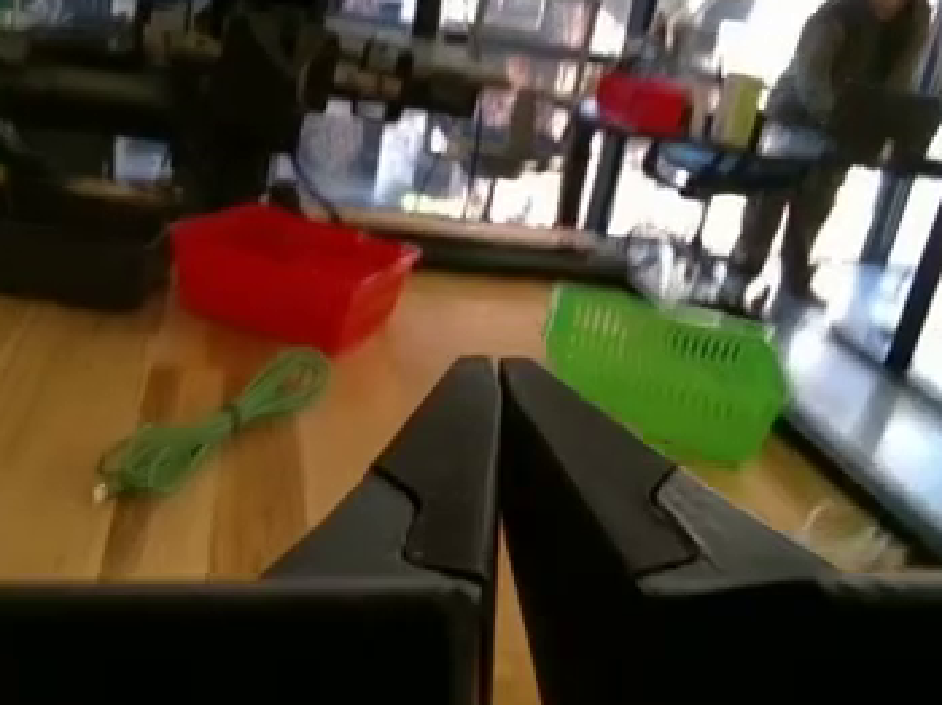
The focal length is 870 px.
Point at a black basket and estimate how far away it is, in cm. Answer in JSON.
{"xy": [44, 243], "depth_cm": 58.1}
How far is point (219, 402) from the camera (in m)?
0.507
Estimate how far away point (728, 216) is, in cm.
369.6
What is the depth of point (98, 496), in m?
0.401
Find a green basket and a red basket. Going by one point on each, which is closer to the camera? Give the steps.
Green basket: at (719, 386), depth ~ 51.8 cm
Red basket: at (289, 278), depth ~ 58.1 cm
Depths: 51.8 < 58.1
Answer: green basket
